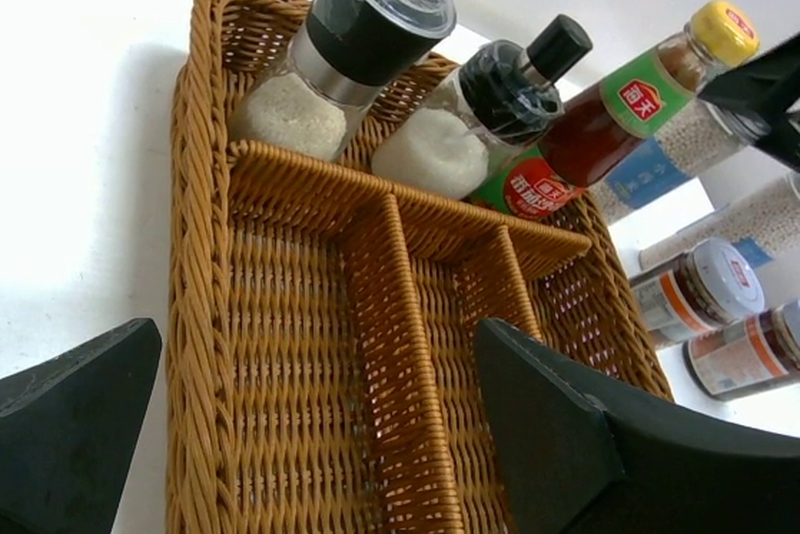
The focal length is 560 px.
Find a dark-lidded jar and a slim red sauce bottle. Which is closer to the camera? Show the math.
Dark-lidded jar: pixel (706, 289), depth: about 38.4 cm
Slim red sauce bottle: pixel (623, 108), depth: about 29.3 cm
Compare the depths: 29.3 < 38.4
Closer: slim red sauce bottle
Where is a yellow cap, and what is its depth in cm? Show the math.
Position in the image: (722, 26)
Endpoints: (701, 7), (750, 56)
Apparent size = sqrt((750 - 701)^2 + (56 - 7)^2) = 69 px
Actual size: about 3.2 cm
Distance from the camera = focal length * actual size / apparent size = 560 * 3.2 / 69 = 26.0 cm
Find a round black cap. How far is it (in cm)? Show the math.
Position in the image: (563, 43)
Endpoints: (543, 32), (574, 64)
Apparent size = sqrt((574 - 543)^2 + (64 - 32)^2) = 45 px
Actual size: about 2.3 cm
Distance from the camera = focal length * actual size / apparent size = 560 * 2.3 / 45 = 28.6 cm
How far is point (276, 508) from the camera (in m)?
0.239
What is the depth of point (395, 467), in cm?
25.4
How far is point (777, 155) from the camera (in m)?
0.399
